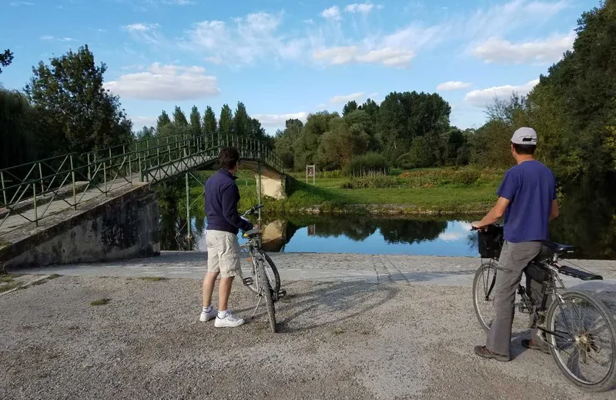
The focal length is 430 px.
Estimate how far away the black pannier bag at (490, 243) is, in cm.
409.8
